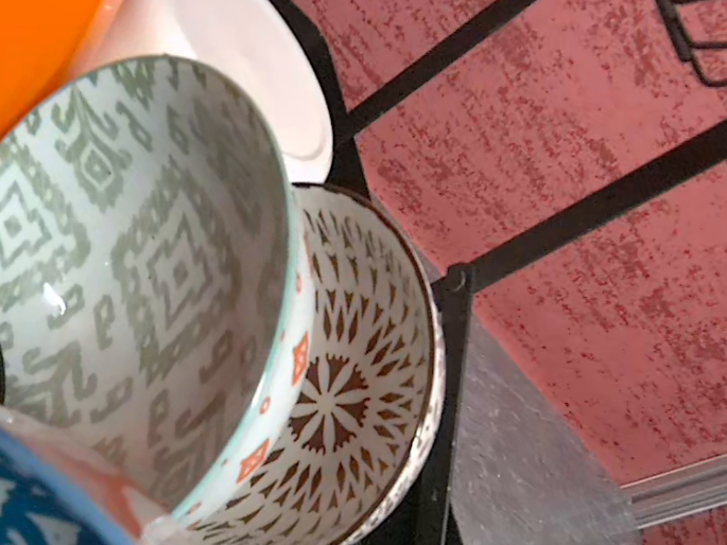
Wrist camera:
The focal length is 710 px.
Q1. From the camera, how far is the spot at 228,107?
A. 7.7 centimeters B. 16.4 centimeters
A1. B

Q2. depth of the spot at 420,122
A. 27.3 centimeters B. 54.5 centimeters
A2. B

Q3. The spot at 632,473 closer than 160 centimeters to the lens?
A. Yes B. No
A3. A

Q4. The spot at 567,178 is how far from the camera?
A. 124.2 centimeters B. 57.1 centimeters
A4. B

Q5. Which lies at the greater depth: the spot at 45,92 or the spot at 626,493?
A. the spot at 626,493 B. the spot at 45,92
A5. A

